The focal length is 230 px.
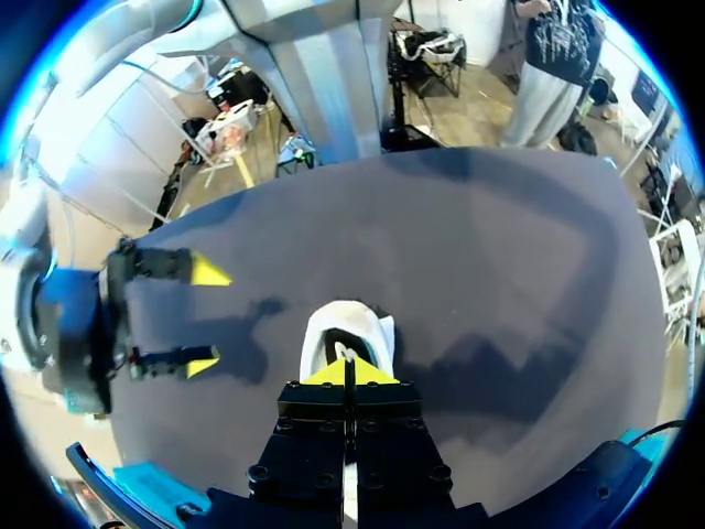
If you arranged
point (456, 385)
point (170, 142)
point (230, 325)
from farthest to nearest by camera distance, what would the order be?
point (170, 142), point (230, 325), point (456, 385)

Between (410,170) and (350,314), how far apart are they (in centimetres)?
28.2

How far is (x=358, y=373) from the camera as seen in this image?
0.095 metres

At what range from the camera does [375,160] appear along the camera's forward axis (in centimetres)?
37.6

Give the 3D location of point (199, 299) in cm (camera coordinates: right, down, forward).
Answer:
(-27.5, 5.3, 35.9)

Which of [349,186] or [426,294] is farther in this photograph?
[349,186]

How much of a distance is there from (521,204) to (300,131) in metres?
0.708

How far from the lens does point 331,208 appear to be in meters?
0.359

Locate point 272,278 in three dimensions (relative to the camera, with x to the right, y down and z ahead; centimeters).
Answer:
(-11.9, 1.2, 34.0)

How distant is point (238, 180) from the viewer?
157.0 centimetres

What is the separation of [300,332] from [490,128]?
74.01 inches

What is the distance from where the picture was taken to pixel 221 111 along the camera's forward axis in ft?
5.605

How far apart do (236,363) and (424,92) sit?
7.446ft

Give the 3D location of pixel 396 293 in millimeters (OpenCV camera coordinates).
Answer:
(58, 30, 296)

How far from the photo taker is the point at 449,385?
0.244 m

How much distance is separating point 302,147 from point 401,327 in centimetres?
100.5

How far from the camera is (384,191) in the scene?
0.350 metres

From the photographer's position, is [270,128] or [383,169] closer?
[383,169]

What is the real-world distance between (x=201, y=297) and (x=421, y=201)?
1.347ft

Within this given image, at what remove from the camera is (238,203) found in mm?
411

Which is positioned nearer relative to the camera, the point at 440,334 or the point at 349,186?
the point at 440,334

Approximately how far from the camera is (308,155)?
100.0cm

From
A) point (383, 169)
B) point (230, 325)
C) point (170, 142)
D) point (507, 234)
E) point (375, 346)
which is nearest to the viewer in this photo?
point (375, 346)
